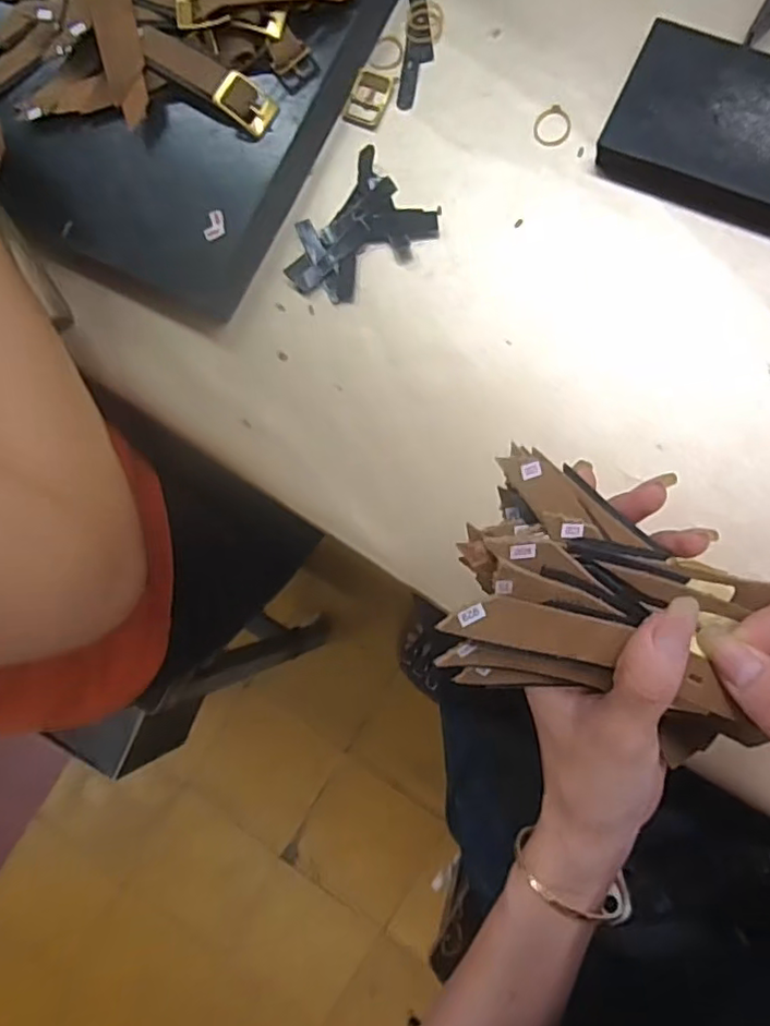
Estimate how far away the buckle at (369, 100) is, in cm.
40.8
